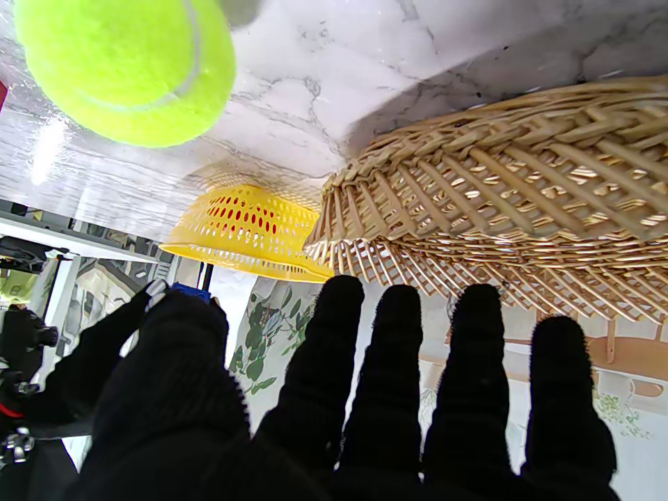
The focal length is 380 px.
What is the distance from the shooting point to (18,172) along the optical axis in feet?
1.728

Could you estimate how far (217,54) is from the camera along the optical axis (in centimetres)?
13.4

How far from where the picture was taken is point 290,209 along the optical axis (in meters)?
0.373

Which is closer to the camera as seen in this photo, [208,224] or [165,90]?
[165,90]

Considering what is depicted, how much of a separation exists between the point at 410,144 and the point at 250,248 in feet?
0.665

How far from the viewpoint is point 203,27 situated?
0.127m

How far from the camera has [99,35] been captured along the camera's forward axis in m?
0.112

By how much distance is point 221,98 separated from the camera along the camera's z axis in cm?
14.5

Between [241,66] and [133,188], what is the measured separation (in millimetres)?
358

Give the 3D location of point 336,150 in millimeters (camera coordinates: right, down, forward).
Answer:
(3, -67, 259)

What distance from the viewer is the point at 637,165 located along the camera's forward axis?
0.351 ft

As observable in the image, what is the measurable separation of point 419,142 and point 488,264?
20.5cm

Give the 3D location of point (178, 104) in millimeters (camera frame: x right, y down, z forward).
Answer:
(-51, -48, 133)

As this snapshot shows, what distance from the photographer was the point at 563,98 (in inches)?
5.55

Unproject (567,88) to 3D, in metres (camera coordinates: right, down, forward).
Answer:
(0.092, -0.063, 0.143)

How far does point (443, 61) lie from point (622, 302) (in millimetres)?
239

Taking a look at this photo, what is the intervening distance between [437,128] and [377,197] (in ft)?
0.136

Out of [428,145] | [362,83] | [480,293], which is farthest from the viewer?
[362,83]

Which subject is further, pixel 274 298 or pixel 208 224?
pixel 274 298

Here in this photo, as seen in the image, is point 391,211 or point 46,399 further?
point 46,399

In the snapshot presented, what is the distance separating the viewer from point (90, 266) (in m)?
2.792

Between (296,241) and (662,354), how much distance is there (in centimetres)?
57.5

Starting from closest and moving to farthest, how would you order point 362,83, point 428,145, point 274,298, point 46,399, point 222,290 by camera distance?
1. point 428,145
2. point 362,83
3. point 46,399
4. point 274,298
5. point 222,290
